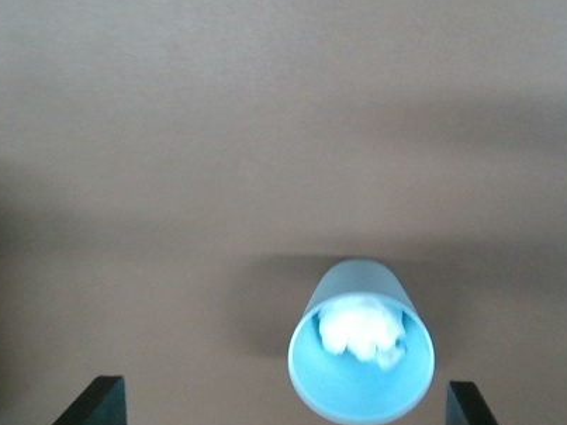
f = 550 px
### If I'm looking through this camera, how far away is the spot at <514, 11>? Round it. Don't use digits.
Thirty centimetres.

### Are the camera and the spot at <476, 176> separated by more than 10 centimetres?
Yes.

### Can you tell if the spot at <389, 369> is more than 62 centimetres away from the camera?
No.

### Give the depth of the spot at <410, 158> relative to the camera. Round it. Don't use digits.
Thirty-three centimetres.

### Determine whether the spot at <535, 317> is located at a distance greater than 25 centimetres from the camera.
Yes.

